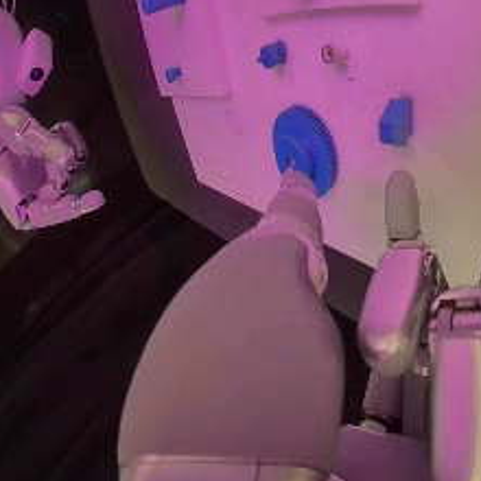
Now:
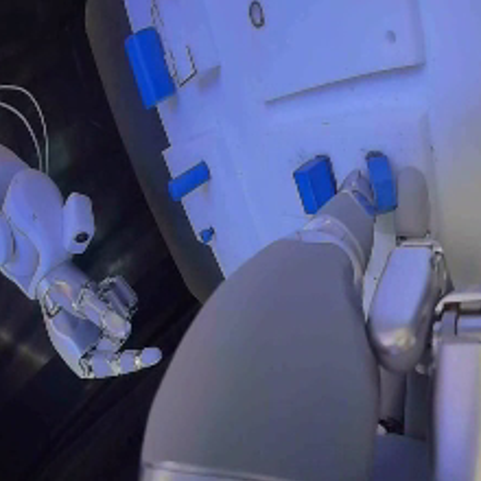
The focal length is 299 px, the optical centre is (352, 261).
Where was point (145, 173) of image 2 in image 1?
[113, 42]
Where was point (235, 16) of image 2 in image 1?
out of view
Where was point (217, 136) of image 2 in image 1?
out of view
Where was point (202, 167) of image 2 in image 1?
out of view
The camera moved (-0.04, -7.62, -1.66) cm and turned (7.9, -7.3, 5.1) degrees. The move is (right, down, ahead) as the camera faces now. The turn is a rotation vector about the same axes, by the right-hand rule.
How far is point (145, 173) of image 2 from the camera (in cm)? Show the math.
Same point in image 1: (113, 42)
Lens distortion: too large to triangulate
Depth ≈ 44.1 cm
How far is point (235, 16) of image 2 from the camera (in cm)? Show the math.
Same point in image 1: out of view, so can't triangulate
Depth ≈ 15.0 cm
